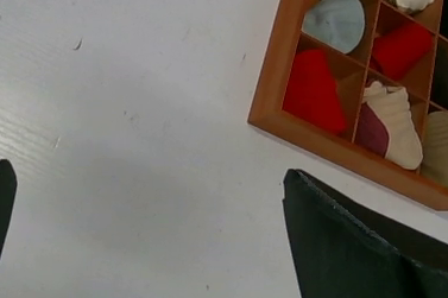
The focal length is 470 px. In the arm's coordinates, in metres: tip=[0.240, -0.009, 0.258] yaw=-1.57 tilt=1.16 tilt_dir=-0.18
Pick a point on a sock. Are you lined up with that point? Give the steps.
Sock: at (386, 133)
Going straight down, the gripper lands at: (44, 210)
Offset right in the picture ≈ 0.302 m
Offset up in the picture ≈ 0.079 m
Picture right, in the arm's axes = (cos(yaw), sin(yaw)) = (cos(-1.57), sin(-1.57)) = (0.001, -1.000)
Picture up, in the arm's axes = (-sin(yaw), cos(yaw)) = (1.000, 0.001)
Move = offset right × picture right + offset up × picture up = 0.302 × (0.001, -1.000) + 0.079 × (1.000, 0.001) = (0.079, -0.302) m
Target = tip + move = (0.240, -0.009) + (0.079, -0.302) = (0.319, -0.311) m
Distance to move = √(0.079² + (-0.302)²) = 0.312 m
Lined up (within 0.02 m)? 0.312 ≥ 0.02, so no
